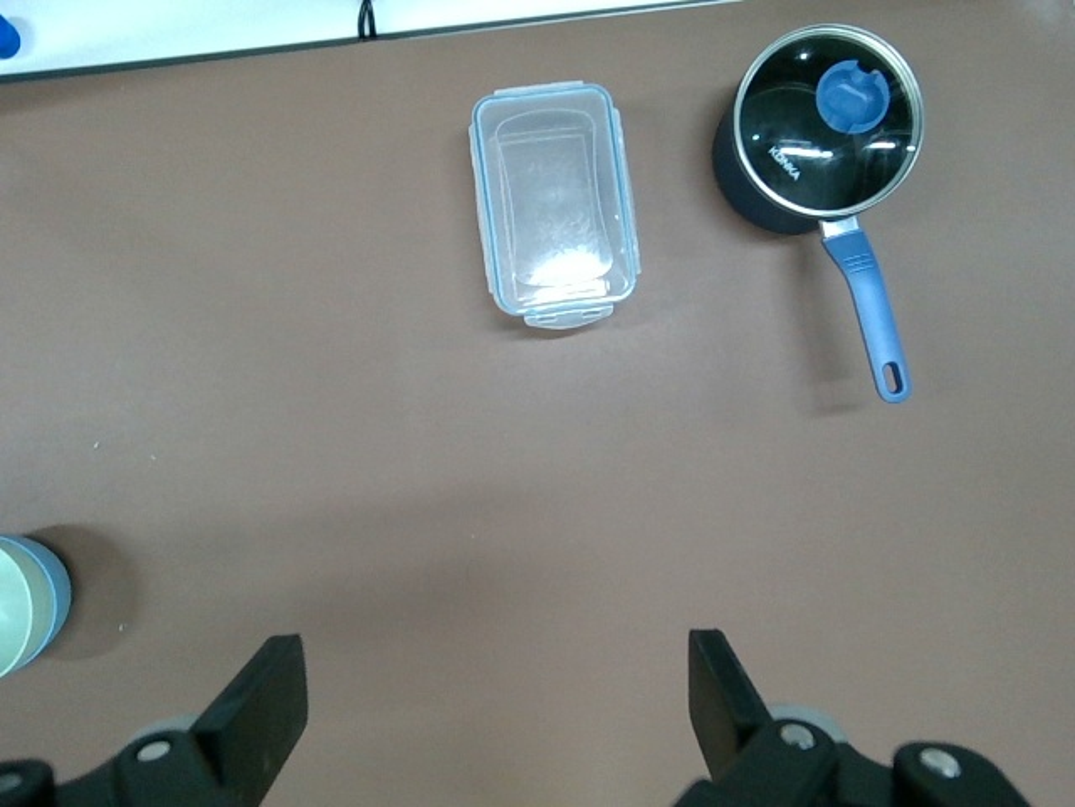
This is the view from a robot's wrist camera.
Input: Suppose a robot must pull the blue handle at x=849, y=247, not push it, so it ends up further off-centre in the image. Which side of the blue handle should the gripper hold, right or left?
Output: right
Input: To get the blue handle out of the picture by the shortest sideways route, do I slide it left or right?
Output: right
